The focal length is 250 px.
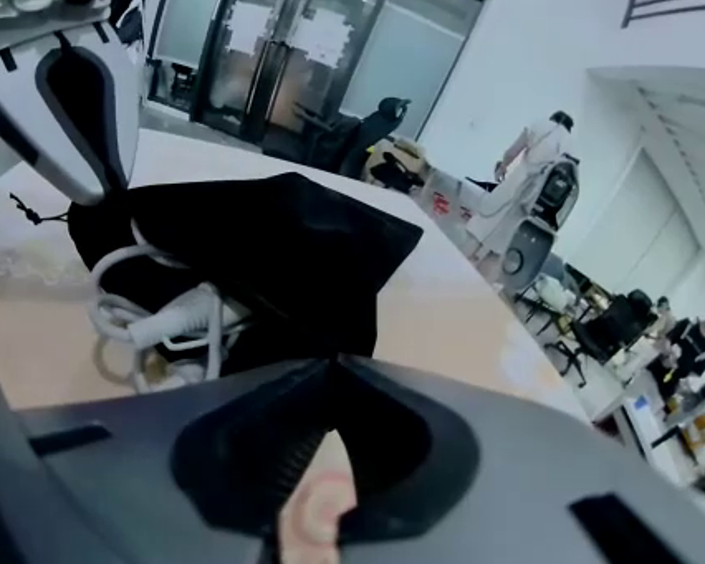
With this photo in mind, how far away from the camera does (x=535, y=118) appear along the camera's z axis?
175.7cm

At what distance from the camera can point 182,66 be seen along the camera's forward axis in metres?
1.861

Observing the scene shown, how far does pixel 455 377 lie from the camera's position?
0.776 ft

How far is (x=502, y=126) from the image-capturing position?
186.5cm

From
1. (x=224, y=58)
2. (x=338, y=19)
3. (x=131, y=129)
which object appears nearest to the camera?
(x=131, y=129)

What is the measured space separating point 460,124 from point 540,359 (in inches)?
92.60

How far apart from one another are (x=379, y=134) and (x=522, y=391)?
1509mm

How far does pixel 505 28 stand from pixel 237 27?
268.6 cm

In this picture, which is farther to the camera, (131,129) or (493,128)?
(493,128)

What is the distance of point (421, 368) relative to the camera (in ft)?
0.751

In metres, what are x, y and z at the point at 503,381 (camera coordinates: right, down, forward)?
(0.168, 0.116, 0.260)

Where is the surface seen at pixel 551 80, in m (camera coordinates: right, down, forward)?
(1.915, -1.746, 1.502)

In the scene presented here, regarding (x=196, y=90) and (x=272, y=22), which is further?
(x=196, y=90)

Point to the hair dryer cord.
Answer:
[163,315]

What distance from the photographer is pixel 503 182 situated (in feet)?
4.604

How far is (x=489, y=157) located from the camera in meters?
2.061

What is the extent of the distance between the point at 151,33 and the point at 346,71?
248.0cm

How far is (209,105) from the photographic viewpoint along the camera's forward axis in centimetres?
218.6
